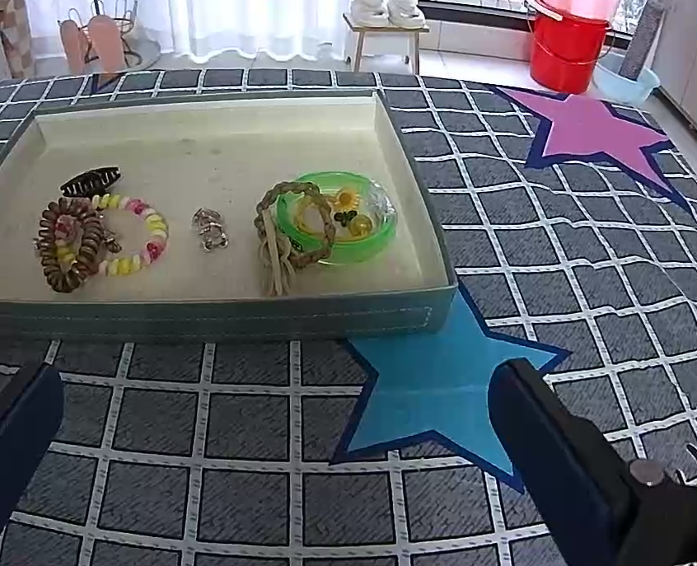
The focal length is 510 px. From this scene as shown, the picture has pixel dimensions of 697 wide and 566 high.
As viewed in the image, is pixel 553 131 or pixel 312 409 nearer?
pixel 312 409

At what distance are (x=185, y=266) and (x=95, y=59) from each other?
5.804 ft

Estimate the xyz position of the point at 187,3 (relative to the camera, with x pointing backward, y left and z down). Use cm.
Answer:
(-163.4, 58.9, -105.2)

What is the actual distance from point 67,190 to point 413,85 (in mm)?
330

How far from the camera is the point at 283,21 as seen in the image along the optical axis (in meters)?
1.73

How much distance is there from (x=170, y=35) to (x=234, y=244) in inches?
72.00

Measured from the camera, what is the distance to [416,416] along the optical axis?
23.4 centimetres

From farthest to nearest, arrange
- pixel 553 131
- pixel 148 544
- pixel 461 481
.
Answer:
pixel 553 131
pixel 461 481
pixel 148 544

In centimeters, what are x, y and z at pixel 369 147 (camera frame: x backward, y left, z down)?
(-38.2, -1.7, -10.4)

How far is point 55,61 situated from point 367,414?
7.007 feet

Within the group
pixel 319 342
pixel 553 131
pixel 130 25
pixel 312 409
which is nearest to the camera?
pixel 312 409

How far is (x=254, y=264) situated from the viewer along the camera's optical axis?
287 millimetres

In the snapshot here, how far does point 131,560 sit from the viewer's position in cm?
17.2

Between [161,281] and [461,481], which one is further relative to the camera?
[161,281]

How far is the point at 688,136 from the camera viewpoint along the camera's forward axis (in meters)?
1.59

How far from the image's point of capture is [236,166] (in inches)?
13.89

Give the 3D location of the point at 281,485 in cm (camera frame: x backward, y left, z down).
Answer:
(-20.5, 2.6, 8.8)

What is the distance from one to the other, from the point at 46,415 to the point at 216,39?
1988 millimetres

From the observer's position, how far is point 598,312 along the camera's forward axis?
0.28 metres

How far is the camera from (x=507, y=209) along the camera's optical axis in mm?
343

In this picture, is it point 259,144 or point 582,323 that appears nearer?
point 582,323

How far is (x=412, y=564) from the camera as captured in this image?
0.605 ft

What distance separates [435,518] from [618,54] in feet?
7.19
